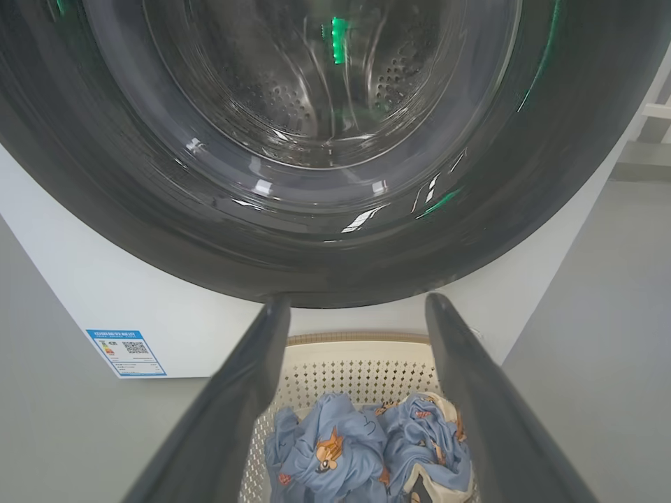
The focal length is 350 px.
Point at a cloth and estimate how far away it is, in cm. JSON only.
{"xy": [331, 469], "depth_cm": 34.1}
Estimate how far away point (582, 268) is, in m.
0.788
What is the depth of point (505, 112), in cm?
26.8
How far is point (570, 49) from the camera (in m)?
0.229
